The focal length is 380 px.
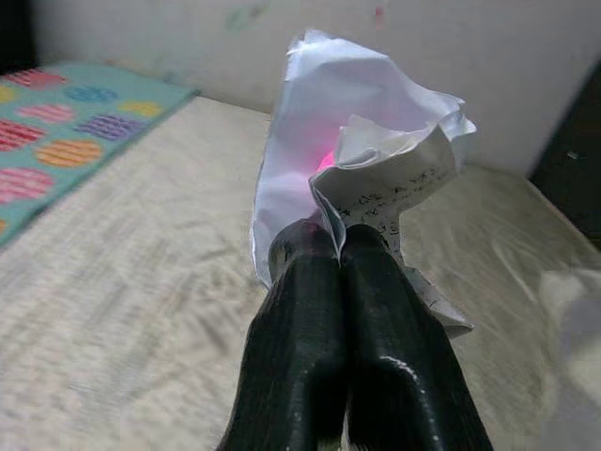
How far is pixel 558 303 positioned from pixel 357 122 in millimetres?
719

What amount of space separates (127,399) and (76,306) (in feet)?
0.514

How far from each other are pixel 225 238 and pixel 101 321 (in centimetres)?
25.3

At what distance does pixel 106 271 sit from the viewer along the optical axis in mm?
564

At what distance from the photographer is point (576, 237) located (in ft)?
3.354

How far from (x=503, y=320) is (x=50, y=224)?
790 millimetres

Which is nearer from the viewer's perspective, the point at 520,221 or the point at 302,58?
the point at 302,58

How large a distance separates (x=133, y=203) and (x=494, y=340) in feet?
2.228

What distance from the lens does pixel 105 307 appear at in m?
0.512

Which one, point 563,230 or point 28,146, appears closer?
point 28,146

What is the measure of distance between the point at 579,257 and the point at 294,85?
1084 millimetres

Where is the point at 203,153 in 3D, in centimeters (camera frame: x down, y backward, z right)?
(-16.8, -94.1, -23.7)

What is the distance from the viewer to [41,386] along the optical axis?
0.412 meters

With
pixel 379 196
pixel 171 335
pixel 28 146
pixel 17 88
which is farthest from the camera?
pixel 17 88

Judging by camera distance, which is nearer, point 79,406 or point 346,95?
point 346,95

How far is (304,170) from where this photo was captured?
0.117 m

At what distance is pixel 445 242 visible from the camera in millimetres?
851

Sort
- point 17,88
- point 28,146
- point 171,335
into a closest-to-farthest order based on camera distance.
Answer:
point 171,335, point 28,146, point 17,88

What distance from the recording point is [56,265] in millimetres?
553

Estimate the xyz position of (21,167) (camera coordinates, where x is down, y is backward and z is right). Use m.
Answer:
(-0.103, -0.726, -0.527)

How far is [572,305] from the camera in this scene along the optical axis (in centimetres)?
61.5

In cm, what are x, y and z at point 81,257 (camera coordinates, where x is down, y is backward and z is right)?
(5.4, -57.6, -32.8)

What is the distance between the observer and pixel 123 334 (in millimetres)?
485
